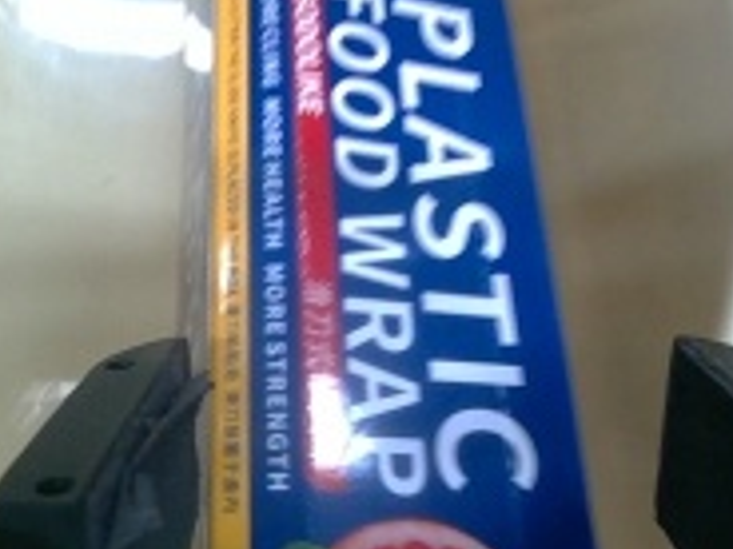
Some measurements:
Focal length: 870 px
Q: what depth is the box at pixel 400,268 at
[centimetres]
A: 11.1 centimetres
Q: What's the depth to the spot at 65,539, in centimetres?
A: 6.6 centimetres
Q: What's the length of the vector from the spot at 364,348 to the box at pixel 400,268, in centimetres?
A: 1.7 centimetres
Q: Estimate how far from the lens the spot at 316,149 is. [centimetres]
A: 11.2 centimetres
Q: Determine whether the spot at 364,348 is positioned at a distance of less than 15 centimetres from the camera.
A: yep
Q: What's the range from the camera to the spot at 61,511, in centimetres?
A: 6.6 centimetres
